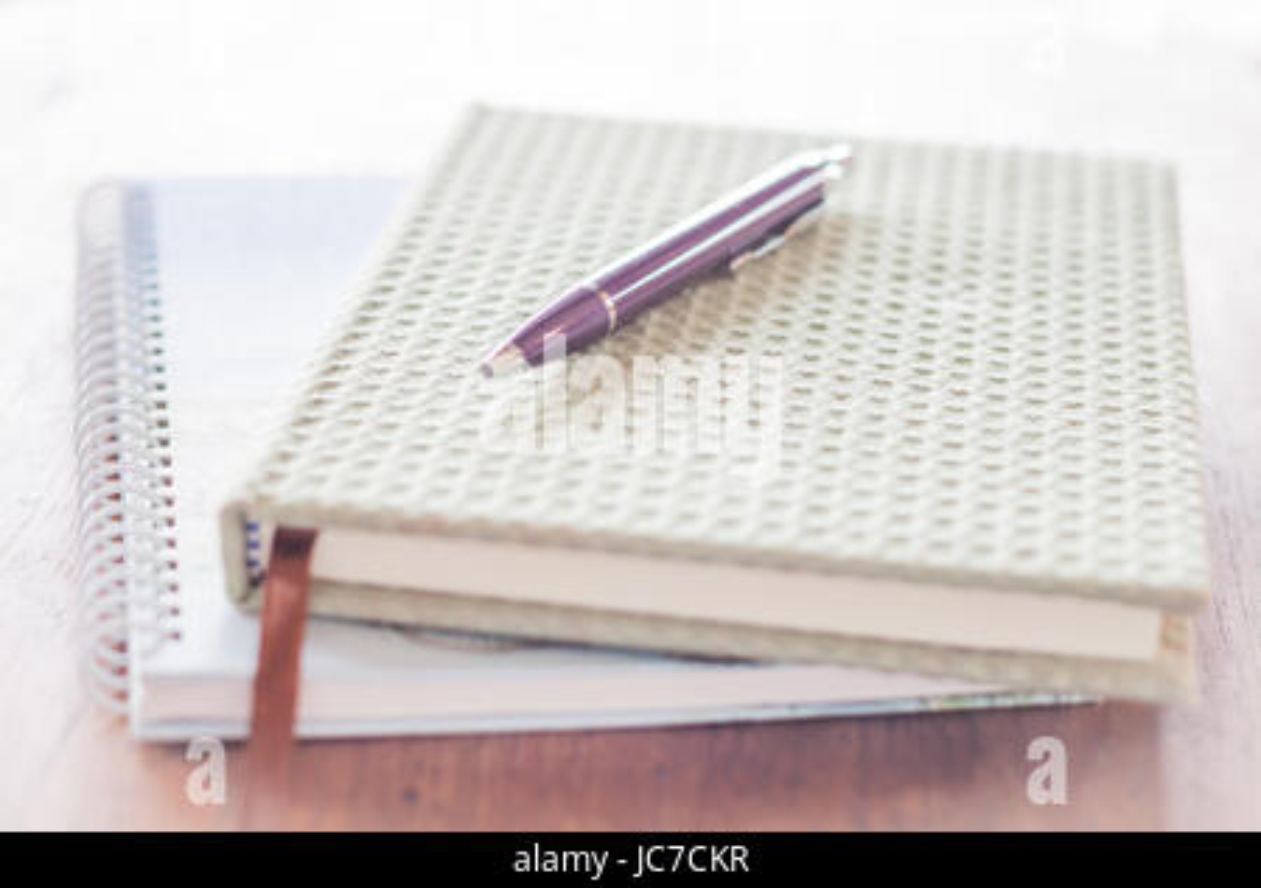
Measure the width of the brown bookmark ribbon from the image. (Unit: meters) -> 0.007
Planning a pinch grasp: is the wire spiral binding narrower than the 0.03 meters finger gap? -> yes
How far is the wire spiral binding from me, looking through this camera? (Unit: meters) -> 0.421
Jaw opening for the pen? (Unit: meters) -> 0.011
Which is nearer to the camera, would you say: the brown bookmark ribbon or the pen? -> brown bookmark ribbon
